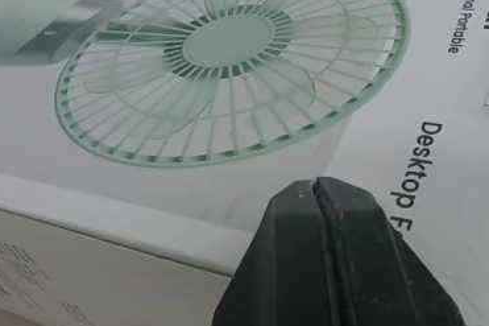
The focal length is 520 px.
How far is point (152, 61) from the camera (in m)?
0.165
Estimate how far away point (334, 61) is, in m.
0.148
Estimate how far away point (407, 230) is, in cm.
10.5
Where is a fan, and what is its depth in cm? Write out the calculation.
Pixel: (237, 61)
Edges: (57, 111), (406, 16)
Span in pixels = √((406 − 57)² + (111 − 16)²) = 362 px
Physical span ≈ 10.9 cm
Distance from the camera = focal length × physical span ÷ span in pixels = 520 × 10.9 ÷ 362 = 15.7 cm
